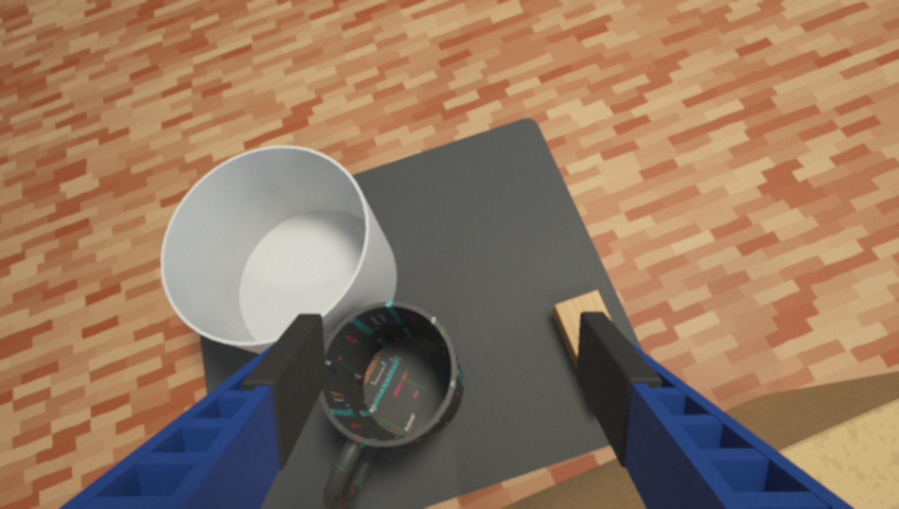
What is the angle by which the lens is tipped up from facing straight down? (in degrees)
22 degrees

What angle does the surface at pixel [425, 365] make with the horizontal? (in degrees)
0 degrees

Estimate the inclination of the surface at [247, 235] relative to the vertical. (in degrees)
2 degrees

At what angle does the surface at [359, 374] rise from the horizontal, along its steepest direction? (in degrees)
87 degrees

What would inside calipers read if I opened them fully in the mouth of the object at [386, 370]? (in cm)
7.0 cm

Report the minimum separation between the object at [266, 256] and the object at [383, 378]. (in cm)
0.7 cm

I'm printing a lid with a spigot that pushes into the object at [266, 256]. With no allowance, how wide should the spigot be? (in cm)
12.3 cm

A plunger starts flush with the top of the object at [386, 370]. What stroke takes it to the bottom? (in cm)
7.4 cm

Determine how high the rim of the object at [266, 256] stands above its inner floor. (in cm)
8.5 cm

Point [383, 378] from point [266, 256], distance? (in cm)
13.6 cm

